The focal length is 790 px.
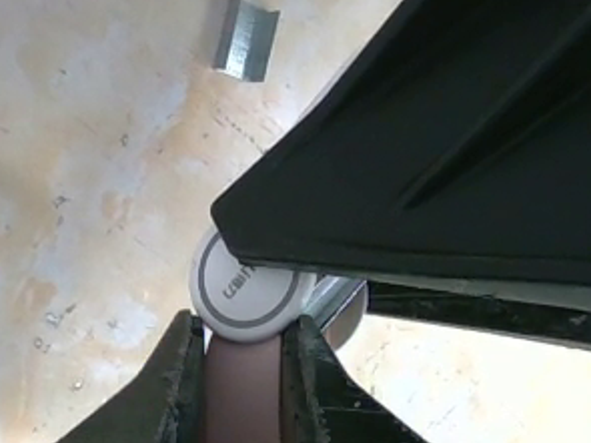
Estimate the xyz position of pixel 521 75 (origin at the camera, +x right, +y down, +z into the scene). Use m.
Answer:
(0.031, -0.020, 0.112)

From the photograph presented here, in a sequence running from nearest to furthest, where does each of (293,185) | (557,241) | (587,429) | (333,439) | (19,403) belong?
(333,439), (557,241), (293,185), (19,403), (587,429)

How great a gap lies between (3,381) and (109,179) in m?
0.054

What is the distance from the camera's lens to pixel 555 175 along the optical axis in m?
0.113

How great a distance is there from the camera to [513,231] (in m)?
0.113

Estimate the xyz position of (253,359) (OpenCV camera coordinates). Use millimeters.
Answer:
(-8, 24, 136)

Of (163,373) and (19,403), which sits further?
(19,403)

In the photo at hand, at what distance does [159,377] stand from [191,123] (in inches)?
4.11

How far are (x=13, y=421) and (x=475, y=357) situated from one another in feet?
0.558

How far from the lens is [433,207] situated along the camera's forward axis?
120 millimetres

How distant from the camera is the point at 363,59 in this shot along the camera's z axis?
13.1 cm

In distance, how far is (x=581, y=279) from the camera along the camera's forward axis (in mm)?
104

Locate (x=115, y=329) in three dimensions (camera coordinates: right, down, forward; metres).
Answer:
(-0.046, 0.028, 0.196)

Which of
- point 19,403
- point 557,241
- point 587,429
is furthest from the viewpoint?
point 587,429

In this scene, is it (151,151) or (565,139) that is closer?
(565,139)

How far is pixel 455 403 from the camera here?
0.286 meters

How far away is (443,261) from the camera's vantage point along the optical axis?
0.383 ft

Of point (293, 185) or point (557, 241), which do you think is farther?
point (293, 185)

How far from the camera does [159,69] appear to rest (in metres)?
0.193

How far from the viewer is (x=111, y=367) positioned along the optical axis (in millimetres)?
197

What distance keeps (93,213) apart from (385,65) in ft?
0.294

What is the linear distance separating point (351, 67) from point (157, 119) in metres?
0.076

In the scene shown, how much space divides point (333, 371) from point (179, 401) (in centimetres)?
2.4
